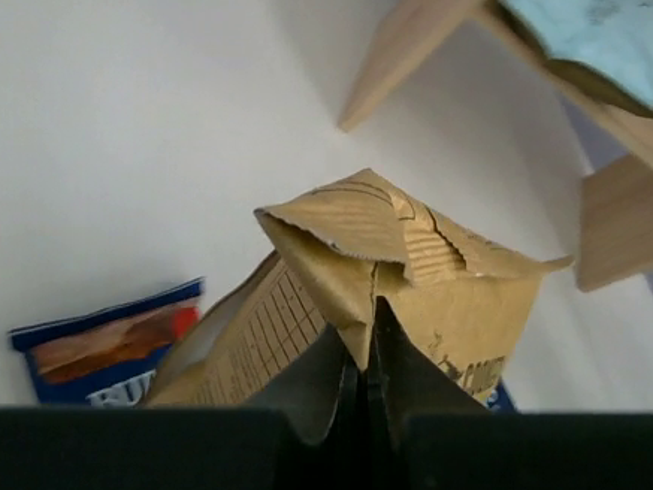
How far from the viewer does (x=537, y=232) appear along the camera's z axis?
0.743 m

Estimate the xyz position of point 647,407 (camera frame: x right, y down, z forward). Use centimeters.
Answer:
(41.7, 21.1, 72.6)

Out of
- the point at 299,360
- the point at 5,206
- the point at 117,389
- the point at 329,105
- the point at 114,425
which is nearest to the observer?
the point at 114,425

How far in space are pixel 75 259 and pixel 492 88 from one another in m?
0.610

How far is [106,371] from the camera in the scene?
408 mm

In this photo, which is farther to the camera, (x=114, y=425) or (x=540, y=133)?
(x=540, y=133)

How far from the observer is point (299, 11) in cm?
67.5

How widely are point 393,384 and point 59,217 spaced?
430 millimetres

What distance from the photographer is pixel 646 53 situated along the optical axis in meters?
0.467

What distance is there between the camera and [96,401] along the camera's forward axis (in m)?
0.401

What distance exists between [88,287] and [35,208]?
7.2cm

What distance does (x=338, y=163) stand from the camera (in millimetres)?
618

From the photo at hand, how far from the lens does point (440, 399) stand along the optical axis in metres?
0.079

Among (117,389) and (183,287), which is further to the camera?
(183,287)

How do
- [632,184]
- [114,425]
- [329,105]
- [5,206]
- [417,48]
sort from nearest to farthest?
1. [114,425]
2. [5,206]
3. [417,48]
4. [329,105]
5. [632,184]

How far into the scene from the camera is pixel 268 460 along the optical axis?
34mm

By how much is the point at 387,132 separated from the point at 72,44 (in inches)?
13.14

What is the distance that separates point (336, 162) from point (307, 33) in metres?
0.168

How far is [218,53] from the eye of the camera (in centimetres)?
59.3

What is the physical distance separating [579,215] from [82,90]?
649 mm

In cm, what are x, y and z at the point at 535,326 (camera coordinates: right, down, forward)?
(24.9, 9.7, 67.7)

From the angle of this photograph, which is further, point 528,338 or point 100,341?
point 528,338

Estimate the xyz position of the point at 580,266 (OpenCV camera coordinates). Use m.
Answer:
(0.342, 0.029, 0.758)
